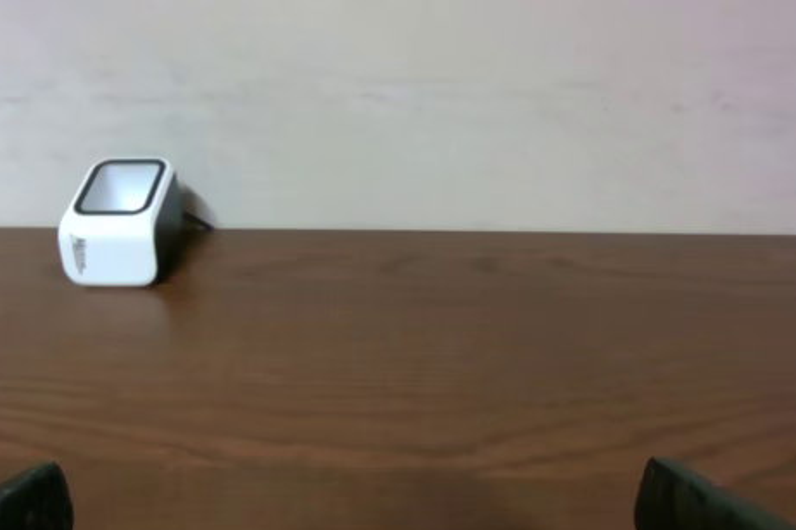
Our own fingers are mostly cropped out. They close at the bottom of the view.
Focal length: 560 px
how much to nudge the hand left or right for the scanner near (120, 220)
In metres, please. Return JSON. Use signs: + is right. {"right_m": -0.195}
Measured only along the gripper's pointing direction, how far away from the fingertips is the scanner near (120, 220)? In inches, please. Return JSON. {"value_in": 15.3}
